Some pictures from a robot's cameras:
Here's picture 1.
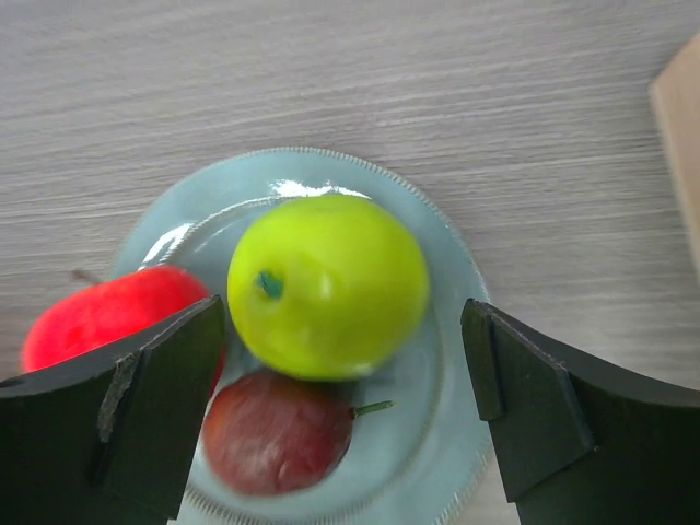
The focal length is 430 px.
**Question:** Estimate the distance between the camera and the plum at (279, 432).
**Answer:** 164 mm.

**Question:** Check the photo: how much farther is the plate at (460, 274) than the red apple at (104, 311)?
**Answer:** 37 mm.

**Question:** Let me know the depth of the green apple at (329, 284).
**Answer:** 148 mm.

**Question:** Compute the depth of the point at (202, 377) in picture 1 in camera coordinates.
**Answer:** 129 mm.

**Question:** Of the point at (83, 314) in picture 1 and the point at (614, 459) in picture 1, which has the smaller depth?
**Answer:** The point at (614, 459) in picture 1.

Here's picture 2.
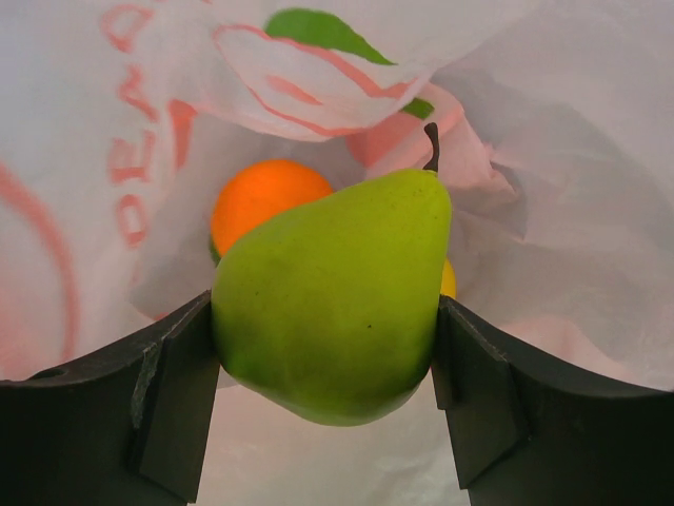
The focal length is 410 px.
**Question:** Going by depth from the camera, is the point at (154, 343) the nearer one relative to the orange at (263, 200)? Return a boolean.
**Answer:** True

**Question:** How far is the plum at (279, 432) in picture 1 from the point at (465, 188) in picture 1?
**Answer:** 149 mm.

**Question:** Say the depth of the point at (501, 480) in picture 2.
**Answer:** 87 mm.

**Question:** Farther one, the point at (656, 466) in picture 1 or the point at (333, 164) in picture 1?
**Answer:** The point at (333, 164) in picture 1.

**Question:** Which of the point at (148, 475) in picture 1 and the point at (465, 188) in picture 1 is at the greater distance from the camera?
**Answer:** The point at (465, 188) in picture 1.

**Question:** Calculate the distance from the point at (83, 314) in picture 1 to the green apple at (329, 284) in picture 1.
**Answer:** 95 mm.

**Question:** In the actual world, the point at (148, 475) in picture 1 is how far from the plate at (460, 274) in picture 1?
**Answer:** 148 mm.

